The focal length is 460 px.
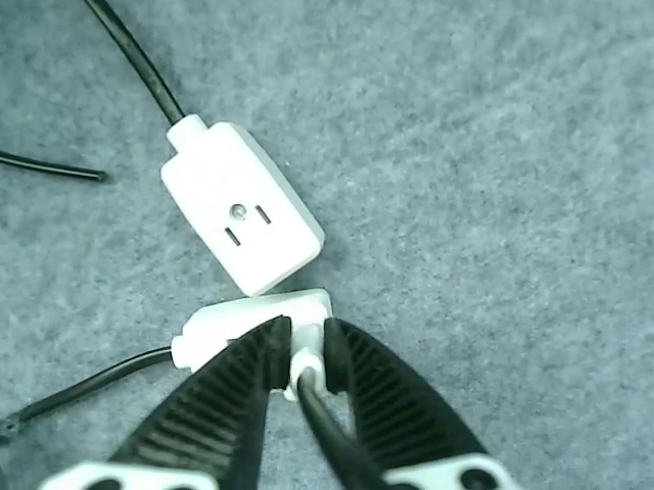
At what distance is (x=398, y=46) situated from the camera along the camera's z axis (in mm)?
143

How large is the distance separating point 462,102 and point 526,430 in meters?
0.124

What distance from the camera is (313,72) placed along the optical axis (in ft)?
0.477

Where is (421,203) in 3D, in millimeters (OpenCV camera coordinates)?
(28, -14, 155)

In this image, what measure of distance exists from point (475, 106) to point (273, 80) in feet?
0.212

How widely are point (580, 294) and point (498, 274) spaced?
0.099 feet

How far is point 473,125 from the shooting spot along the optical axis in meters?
0.148

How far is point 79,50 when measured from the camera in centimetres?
14.6

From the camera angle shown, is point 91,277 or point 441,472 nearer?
point 441,472

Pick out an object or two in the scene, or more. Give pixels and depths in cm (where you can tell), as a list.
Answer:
- white outlet socket (250, 324)
- white two-prong plug (304, 365): 11.1 cm

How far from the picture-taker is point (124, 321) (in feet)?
0.552

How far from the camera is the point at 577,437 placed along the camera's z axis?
0.177 m

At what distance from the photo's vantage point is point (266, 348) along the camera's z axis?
0.110m

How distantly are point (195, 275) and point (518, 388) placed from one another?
12.5cm

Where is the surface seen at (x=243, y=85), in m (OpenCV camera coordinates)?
(-0.030, -0.051, 0.147)

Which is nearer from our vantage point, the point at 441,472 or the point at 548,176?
the point at 441,472

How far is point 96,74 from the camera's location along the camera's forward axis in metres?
0.147
